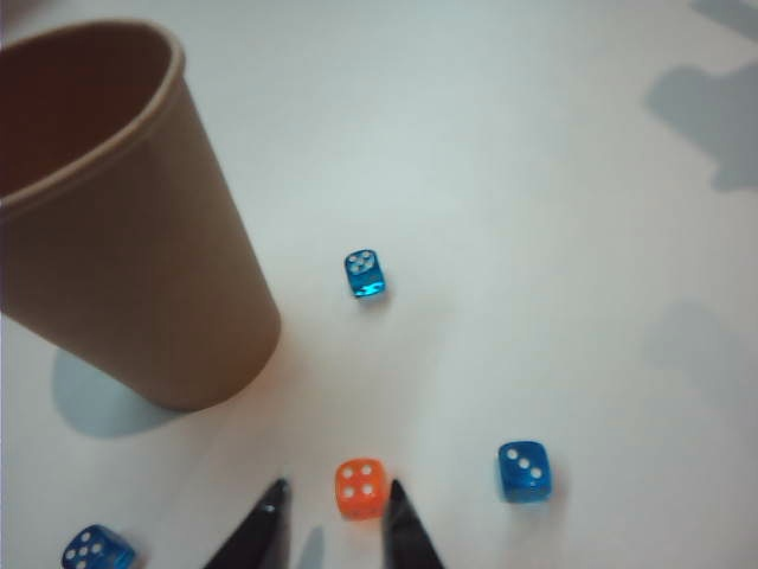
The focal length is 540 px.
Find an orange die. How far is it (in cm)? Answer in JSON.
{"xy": [360, 488], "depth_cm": 13.4}
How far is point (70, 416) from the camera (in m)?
0.177
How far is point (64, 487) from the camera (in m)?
0.162
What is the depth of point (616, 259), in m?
0.177
